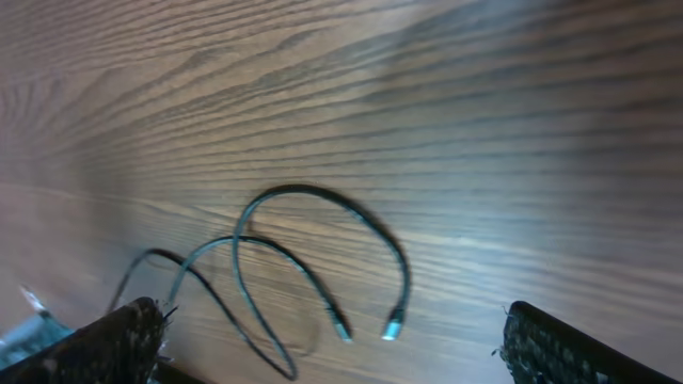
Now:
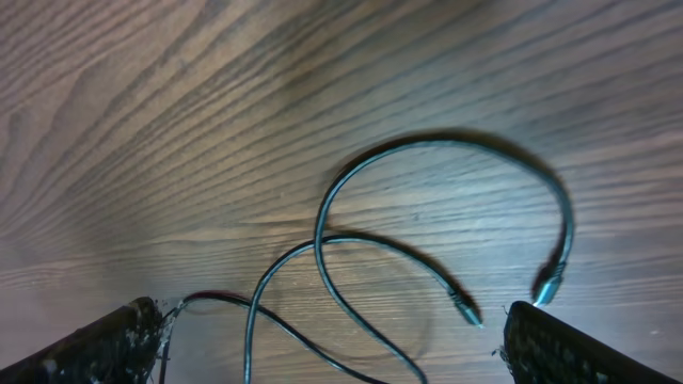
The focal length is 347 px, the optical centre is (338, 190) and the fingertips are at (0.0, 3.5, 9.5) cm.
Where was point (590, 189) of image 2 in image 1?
[421, 260]
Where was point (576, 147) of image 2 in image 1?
[411, 228]
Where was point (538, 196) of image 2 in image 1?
[387, 255]
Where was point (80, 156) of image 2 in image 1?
[94, 123]
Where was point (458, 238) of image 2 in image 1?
[336, 267]
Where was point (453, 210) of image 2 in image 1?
[333, 246]
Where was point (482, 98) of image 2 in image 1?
[353, 175]
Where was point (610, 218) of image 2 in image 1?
[434, 286]
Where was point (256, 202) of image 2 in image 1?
[205, 195]
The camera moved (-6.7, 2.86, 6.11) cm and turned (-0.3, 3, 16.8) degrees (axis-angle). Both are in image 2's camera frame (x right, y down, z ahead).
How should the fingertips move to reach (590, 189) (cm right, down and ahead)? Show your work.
Same point in image 1: (421, 260)
Lens distortion: small
With the camera's turn undone = (421, 260) rotated by (0.3, -3, -16.8) degrees = (418, 233)
Disparity in x = 418 - 590 = -172 px
Pixels from centre = 418 - 338 = 80 px
Depth = (focal length * move right - pixels from centre * move ahead) / disparity = (347 * (-6.7) - 80 * 6.11) / (-172) = (-2324.9 - 488.8) / (-172) = -2813.7 / (-172) = 16.4 cm
Right of the camera: about 12.1 cm
Down from the camera: about 0.0 cm
Offset = (right, down, depth) - fingertips = (12.1, 0.0, 16.4) - (0.0, 3.5, 9.5) = (12.1, -3.5, 6.9) cm
Between the fingers? no
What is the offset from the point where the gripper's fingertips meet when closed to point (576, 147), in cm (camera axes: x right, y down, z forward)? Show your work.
Same point in image 1: (411, 228)
Lens distortion: small
With the camera's turn undone = (411, 228) rotated by (0.3, -3, -16.8) degrees = (400, 206)
Disparity in x = 400 - 576 = -176 px
Pixels from centre = 400 - 338 = 62 px
Depth = (focal length * move right - pixels from centre * move ahead) / disparity = (347 * (-6.7) - 62 * 6.11) / (-176) = (-2324.9 - 378.82) / (-176) = -2703.72 / (-176) = 15.4 cm
Right of the camera = (x - centre x) * depth / focal length = (576 - 338) * 15.4 / 347 = 10.6 cm
Down from the camera = (y - centre y) * depth / focal length = (147 - 190) * 15.4 / 347 = -1.9 cm
Offset = (right, down, depth) - fingertips = (10.6, -1.9, 15.4) - (0.0, 3.5, 9.5) = (10.6, -5.4, 5.9) cm
Between the fingers? no
